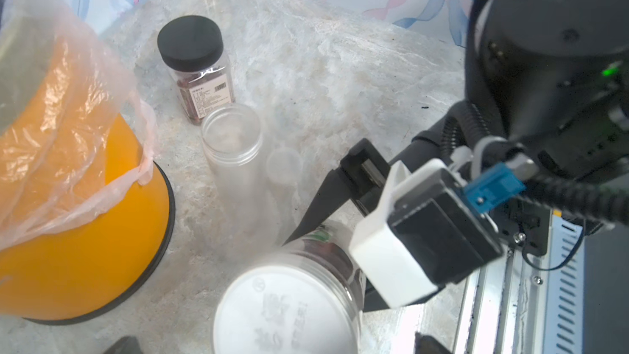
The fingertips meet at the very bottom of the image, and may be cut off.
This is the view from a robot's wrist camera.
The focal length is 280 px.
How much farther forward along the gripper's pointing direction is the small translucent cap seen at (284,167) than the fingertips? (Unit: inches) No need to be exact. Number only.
13
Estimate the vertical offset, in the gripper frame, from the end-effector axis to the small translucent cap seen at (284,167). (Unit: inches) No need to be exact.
3 down
